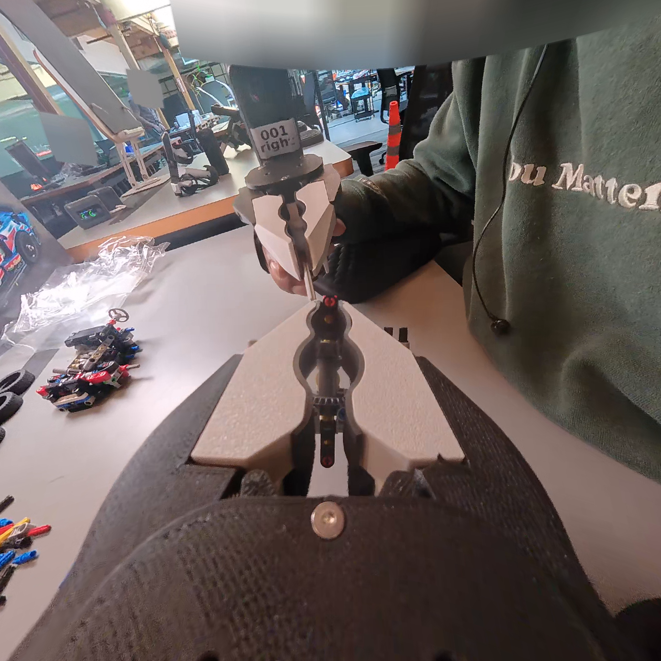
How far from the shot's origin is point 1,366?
43.2 centimetres

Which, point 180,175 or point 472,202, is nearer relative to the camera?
point 472,202

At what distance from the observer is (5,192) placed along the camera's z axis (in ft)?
1.57

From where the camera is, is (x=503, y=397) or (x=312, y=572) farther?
(x=503, y=397)

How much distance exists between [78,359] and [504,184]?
476 millimetres

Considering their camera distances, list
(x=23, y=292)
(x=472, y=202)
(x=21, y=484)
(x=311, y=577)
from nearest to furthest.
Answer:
(x=311, y=577)
(x=21, y=484)
(x=472, y=202)
(x=23, y=292)

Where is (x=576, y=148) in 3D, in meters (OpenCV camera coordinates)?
(0.138, -0.102, 0.155)

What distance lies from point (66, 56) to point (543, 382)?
1.45 m

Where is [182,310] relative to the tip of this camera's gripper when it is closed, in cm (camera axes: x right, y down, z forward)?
(-22.7, -1.7, 27.4)

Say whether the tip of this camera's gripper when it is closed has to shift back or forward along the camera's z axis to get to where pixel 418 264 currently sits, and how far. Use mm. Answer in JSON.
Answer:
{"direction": "forward", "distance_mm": 201}

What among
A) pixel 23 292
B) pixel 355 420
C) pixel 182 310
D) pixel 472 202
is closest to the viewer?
pixel 355 420

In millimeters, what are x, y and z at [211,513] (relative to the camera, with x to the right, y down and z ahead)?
(-22, 33, 51)

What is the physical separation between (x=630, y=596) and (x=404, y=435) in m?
0.17

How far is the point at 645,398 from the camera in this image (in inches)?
5.66

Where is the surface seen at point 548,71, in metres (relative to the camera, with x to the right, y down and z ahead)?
(0.126, -0.149, 0.160)

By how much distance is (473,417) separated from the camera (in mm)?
75

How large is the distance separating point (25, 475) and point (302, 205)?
0.36 m

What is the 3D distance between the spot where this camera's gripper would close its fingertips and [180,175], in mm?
796

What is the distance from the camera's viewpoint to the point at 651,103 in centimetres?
11.9

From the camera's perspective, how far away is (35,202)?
242.5 cm

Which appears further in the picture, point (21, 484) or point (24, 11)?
point (24, 11)

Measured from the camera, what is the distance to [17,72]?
3473mm

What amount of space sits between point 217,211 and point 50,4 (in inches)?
268.19

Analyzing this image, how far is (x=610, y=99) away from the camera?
0.13 m

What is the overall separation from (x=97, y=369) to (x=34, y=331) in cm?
20.8

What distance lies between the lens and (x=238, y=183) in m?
0.68

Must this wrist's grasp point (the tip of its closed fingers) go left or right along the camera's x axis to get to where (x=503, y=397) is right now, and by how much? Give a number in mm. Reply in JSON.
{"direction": "right", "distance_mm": 132}
